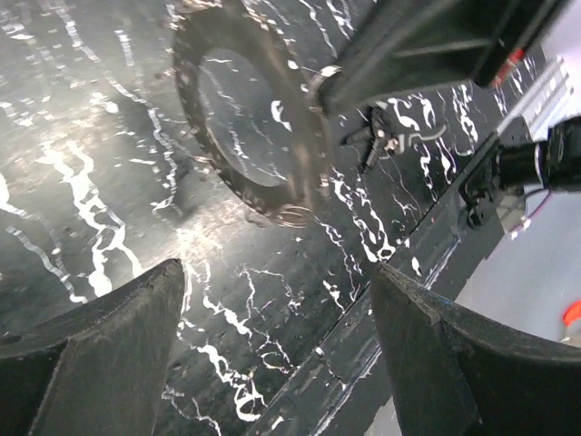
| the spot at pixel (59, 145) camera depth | 10.6in |
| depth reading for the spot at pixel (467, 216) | 21.1in |
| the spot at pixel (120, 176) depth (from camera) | 11.5in |
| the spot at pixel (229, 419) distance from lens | 13.2in |
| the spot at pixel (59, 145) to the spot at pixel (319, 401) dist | 12.7in |
